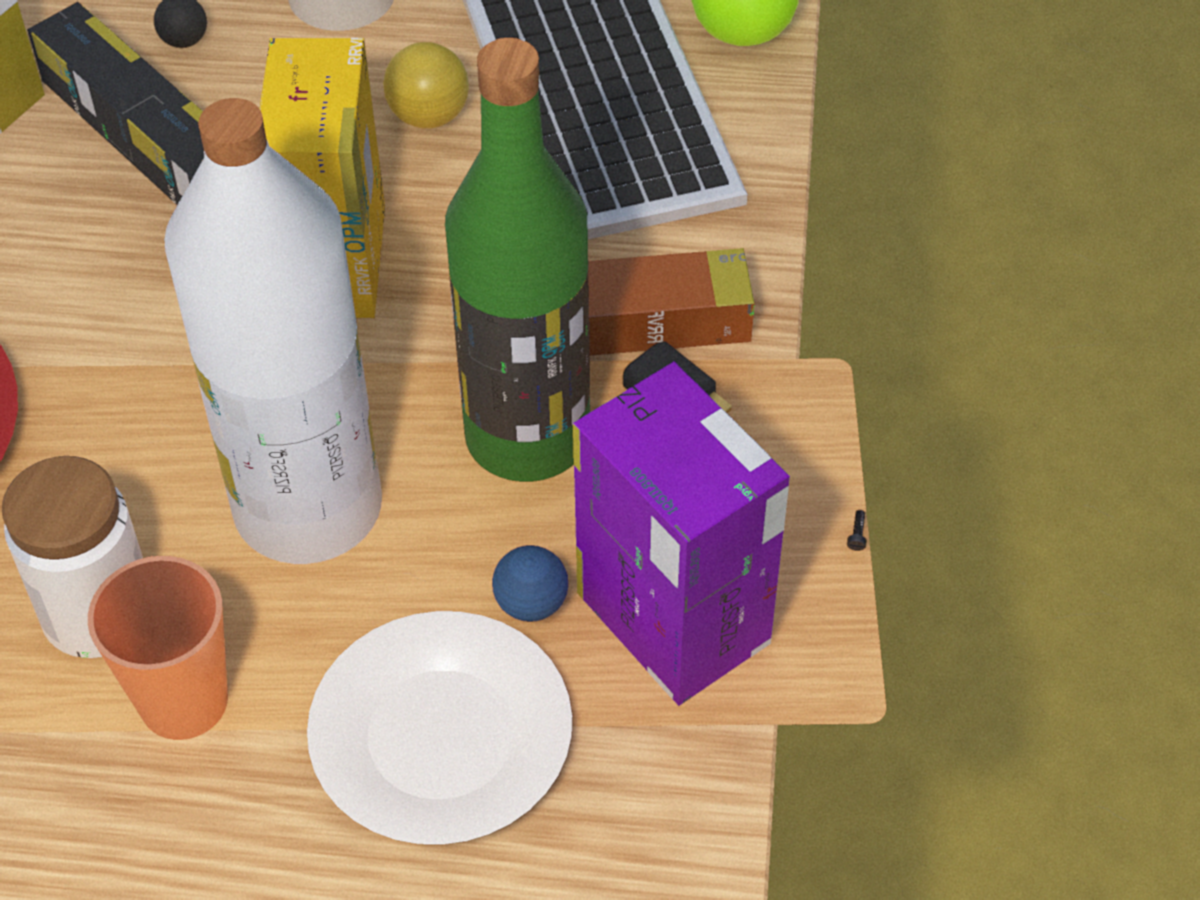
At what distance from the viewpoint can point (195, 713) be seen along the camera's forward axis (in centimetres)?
113.5

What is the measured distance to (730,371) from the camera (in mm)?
1307

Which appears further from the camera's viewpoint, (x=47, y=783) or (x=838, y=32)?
(x=838, y=32)

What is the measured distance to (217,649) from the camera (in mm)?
1107

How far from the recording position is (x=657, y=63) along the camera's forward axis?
4.740ft

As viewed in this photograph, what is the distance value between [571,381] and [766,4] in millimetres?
369

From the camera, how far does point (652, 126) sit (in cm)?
140.9

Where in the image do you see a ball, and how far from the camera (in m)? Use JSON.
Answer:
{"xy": [180, 22], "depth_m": 1.452}

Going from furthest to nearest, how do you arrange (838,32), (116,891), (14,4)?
(838,32), (14,4), (116,891)

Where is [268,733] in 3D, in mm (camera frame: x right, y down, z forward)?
(-180, 154, 1160)

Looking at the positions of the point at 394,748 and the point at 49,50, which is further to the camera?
the point at 49,50

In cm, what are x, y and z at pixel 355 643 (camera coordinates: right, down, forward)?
(-13.5, 10.7, 117.6)

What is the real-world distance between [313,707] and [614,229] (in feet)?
1.284

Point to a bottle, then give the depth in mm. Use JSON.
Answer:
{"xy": [274, 343], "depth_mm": 1066}

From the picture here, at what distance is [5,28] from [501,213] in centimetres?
47.3

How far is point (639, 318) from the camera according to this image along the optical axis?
1.290 metres

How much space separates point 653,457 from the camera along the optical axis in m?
1.068

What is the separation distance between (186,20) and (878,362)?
109.2 cm

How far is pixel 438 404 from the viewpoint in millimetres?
1293
